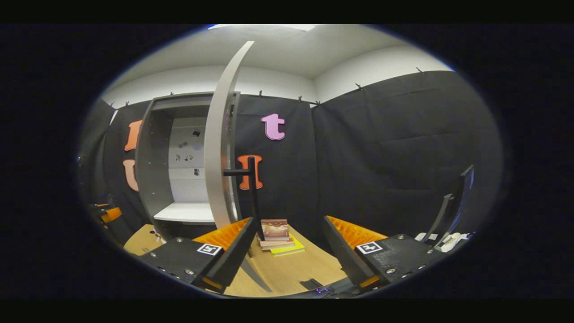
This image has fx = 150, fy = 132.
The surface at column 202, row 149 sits 24.4 centimeters from the camera.
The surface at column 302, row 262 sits 18.9 centimeters from the camera.
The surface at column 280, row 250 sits 21.3 centimeters from the camera.
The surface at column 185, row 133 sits 22.6 centimeters from the camera.
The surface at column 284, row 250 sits 21.5 centimeters from the camera.
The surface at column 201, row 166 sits 24.7 centimeters from the camera.
